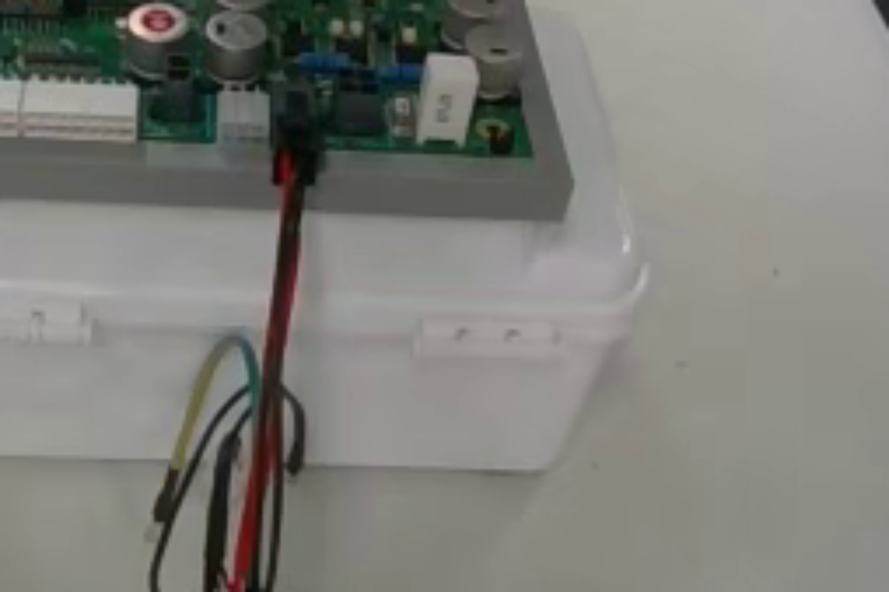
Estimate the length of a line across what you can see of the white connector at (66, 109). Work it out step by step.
Actual size ~ 3.3 cm
Edge pixels: (22, 107), (137, 113)
Size in the image = sqrt((137 - 22)**2 + (113 - 107)**2) = 115 px
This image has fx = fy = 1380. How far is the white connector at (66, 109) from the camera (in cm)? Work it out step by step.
Distance = focal length * actual size / size in the image = 1380 * 3.3 / 115 = 39.6 cm
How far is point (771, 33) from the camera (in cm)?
72.3
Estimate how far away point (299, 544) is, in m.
0.464
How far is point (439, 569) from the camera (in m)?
0.464
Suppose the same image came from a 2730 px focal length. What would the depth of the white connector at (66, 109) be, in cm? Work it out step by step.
Distance = focal length * actual size / size in the image = 2730 * 3.3 / 115 = 78.3 cm
